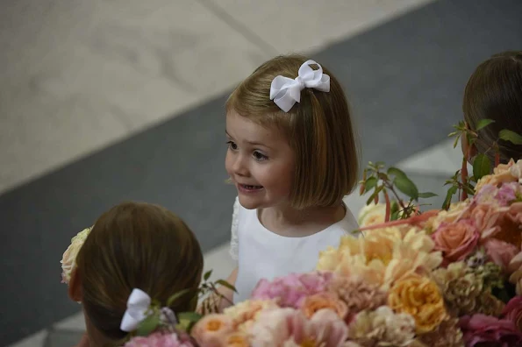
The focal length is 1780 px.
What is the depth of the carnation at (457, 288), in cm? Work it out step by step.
Edges: (449, 264), (473, 312)
Actual span ≈ 5.3 cm
Span in the image = sqrt((473 - 449)^2 + (312 - 264)^2) = 54 px
Depth = focal length * actual span / span in the image = 1780 * 5.3 / 54 = 174.7 cm
